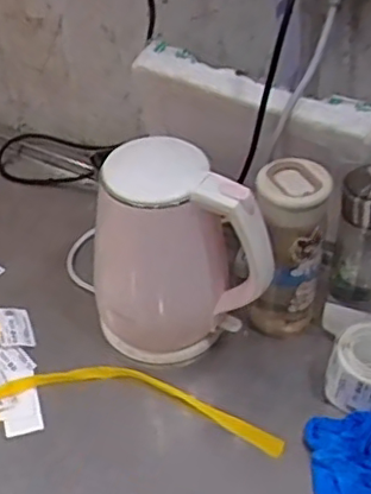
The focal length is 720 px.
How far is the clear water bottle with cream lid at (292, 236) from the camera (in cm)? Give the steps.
Opposite edges: (295, 157), (285, 336)
Actual span ≈ 18.9 cm
Span in pixels = sqrt((295 - 285)^2 + (336 - 157)^2) = 179 px
Depth = focal length * actual span / span in pixels = 720 * 18.9 / 179 = 76.0 cm
